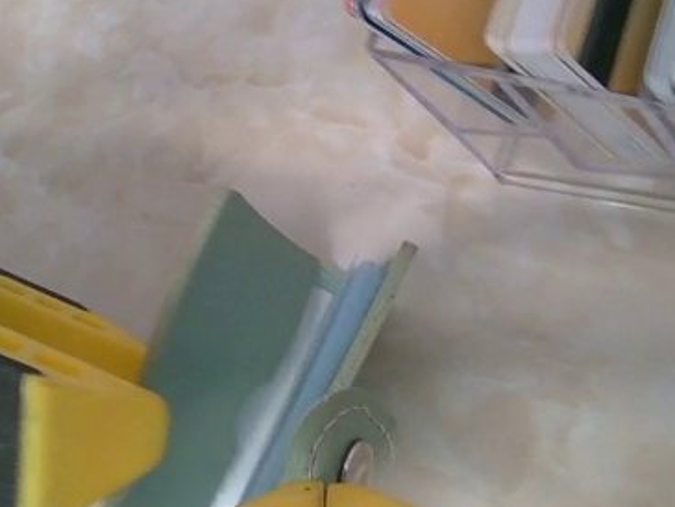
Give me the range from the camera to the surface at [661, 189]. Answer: 20.6 centimeters.
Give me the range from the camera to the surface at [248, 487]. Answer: 21.2 centimeters.
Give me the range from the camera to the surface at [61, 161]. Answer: 31.2 centimeters.
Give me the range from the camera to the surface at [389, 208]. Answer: 24.0 centimeters.
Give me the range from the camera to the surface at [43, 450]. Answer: 14.1 centimeters.
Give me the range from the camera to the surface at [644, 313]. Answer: 19.7 centimeters.
